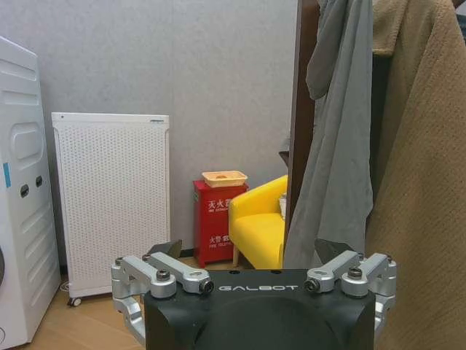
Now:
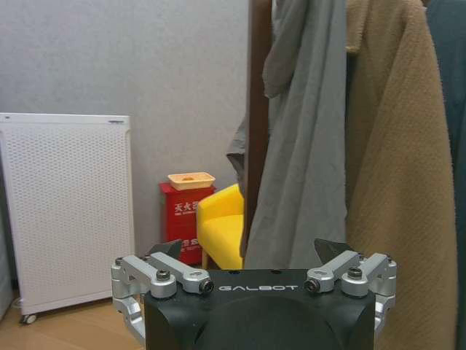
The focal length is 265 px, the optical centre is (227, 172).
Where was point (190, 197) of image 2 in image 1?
[223, 195]
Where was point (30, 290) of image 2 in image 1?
[77, 275]
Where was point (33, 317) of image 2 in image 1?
[79, 300]
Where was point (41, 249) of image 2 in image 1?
[87, 239]
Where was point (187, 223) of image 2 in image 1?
[219, 220]
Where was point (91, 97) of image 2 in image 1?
[133, 97]
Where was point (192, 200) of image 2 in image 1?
[225, 197]
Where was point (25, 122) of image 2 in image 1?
[77, 121]
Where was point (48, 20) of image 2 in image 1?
[98, 27]
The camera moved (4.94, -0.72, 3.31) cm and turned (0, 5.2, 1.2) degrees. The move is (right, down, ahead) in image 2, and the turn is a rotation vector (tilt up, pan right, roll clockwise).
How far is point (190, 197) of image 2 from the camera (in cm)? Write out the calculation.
Same point in image 1: (223, 195)
Lens distortion: small
Without the rotation = (223, 195) rotated by (0, -5.2, -1.2) degrees = (199, 195)
Parallax in x = 199 − 190 = 9 px, too small to triangulate
Depth ≈ 145.1 cm
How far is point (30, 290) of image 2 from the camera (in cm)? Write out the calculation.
Same point in image 1: (77, 275)
Lens distortion: small
Without the rotation = (77, 275) rotated by (0, -5.2, -1.2) degrees = (46, 285)
Parallax in x = 46 − 30 = 16 px
Pixels from centre = 46 − 227 = -181 px
Depth = (focal length × move right − pixels from centre × move ahead) ÷ parallax = (265 × 4.94 − (-181) × 3.31) ÷ 16 = (1309.1 − (-599.11)) ÷ 16 = 1908.21 ÷ 16 = 119.3 cm
